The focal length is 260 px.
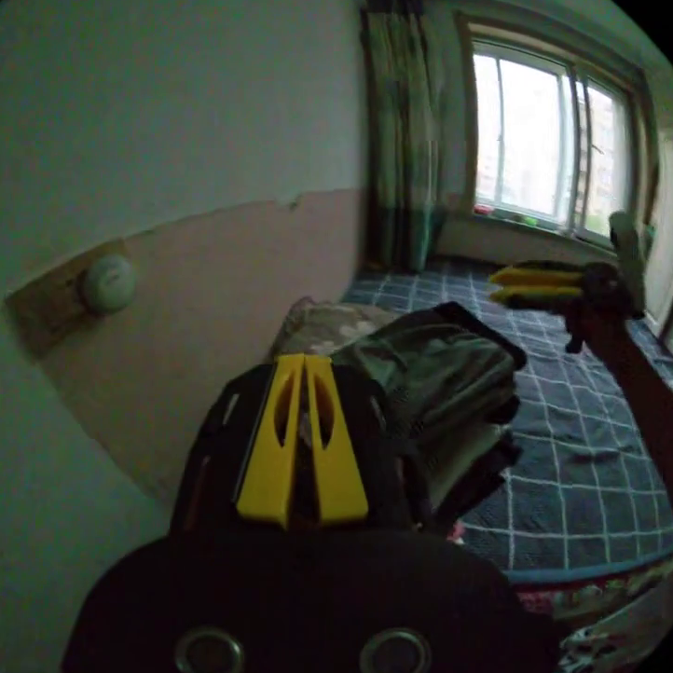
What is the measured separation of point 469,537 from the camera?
602 millimetres

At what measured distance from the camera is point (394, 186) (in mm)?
2038

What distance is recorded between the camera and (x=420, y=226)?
6.968 ft

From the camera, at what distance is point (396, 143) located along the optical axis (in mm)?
1839

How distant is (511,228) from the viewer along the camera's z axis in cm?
224.8

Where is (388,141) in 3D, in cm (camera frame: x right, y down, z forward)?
(46.2, -160.0, 183.1)

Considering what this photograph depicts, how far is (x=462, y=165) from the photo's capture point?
205.6cm

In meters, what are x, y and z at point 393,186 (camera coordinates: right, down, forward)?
(0.508, -1.266, 2.037)

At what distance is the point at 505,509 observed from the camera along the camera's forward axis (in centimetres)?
66.4

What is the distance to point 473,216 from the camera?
2.300 meters

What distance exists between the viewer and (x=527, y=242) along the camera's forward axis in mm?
2258

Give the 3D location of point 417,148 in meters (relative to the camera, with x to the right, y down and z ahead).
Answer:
(0.692, -1.533, 1.820)
